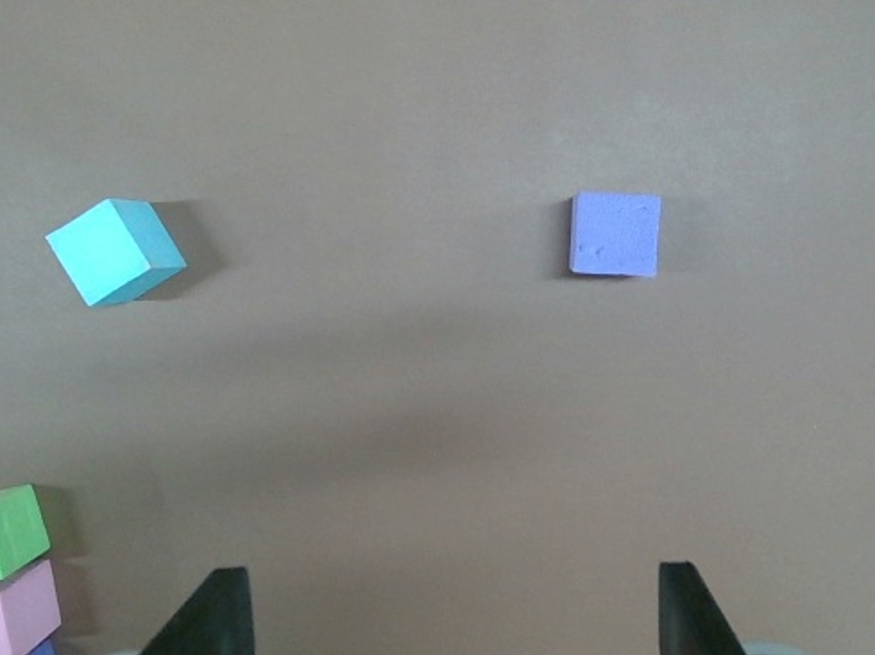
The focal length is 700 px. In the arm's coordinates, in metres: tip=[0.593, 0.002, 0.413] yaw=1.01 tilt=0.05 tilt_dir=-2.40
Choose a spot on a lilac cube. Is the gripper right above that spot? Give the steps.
Lilac cube: pixel (616, 233)
Going straight down, the gripper lands at: (508, 341)
Error right in the image ≈ 0.081 m
Error up in the image ≈ 0.087 m
Image right, in the arm's axes = (cos(yaw), sin(yaw)) = (cos(1.01), sin(1.01)) = (0.532, 0.847)
Image up, in the arm's axes = (-sin(yaw), cos(yaw)) = (-0.847, 0.532)
Move = error right · image right + error up · image up = 0.081 · (0.532, 0.847) + 0.087 · (-0.847, 0.532) = (-0.031, 0.115) m
Target = tip + move = (0.593, 0.002) + (-0.031, 0.115) = (0.562, 0.117) m
Length of the move = √((-0.031)² + 0.115²) = 0.119 m
Lined up (within 0.02 m)? 0.119 ≥ 0.02, so no
